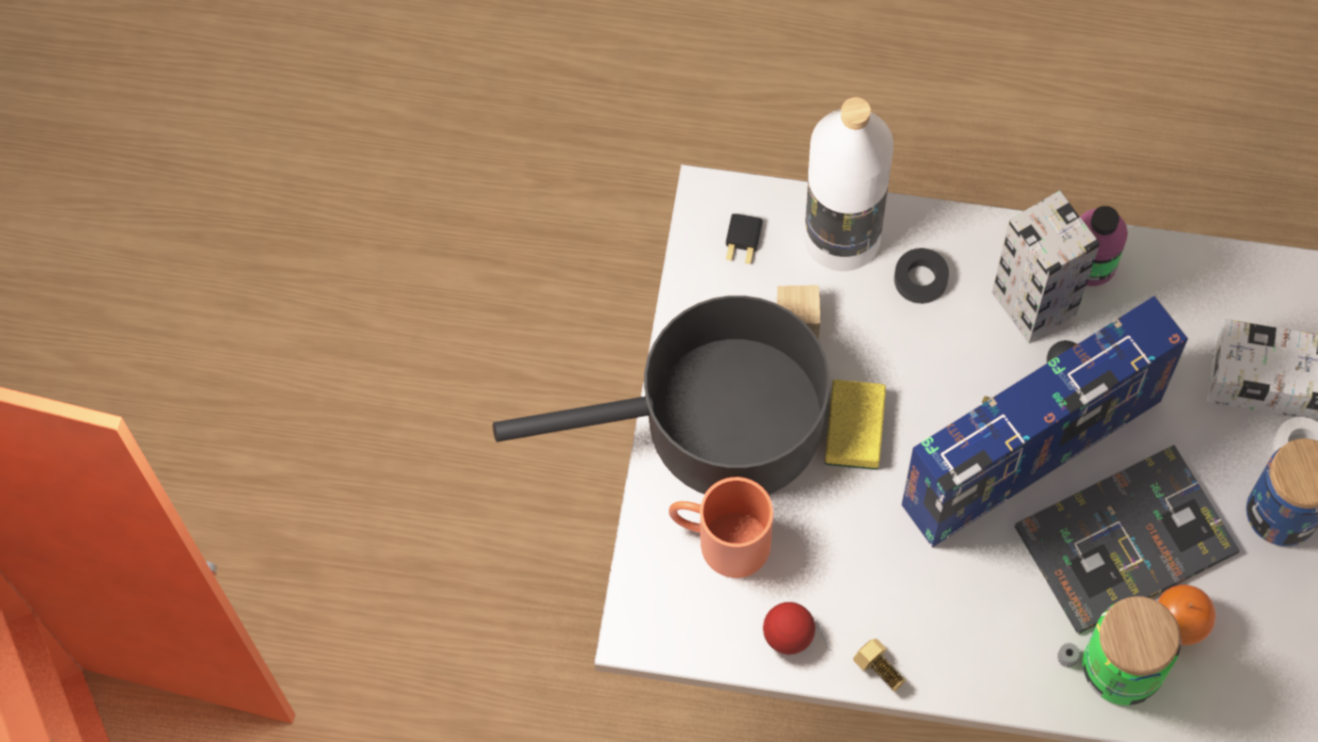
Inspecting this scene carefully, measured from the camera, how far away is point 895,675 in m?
2.795

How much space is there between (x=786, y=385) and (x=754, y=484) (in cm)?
19.1

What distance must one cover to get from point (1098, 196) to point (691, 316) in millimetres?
1267

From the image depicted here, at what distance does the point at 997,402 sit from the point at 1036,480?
193 mm

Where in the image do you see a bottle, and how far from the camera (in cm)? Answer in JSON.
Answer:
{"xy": [847, 186], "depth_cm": 279.3}

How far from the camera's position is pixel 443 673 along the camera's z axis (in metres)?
3.703

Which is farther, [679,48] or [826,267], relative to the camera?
[679,48]

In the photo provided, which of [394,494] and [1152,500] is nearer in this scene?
[1152,500]

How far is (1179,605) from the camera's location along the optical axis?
9.125ft

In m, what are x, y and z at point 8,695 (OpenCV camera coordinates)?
(-0.764, 0.381, 3.093)

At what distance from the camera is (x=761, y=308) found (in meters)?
2.878

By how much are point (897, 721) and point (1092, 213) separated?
1.015 metres

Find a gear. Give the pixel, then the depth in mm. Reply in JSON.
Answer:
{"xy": [1069, 651], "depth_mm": 2814}

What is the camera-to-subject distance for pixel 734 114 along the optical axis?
4023 mm

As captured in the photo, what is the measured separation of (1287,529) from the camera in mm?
2808

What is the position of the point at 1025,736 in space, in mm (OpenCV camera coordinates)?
(509, 508, 3653)

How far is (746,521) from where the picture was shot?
9.458 feet

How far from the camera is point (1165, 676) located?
8.998 feet

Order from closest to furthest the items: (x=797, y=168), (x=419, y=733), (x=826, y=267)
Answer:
(x=826, y=267)
(x=419, y=733)
(x=797, y=168)
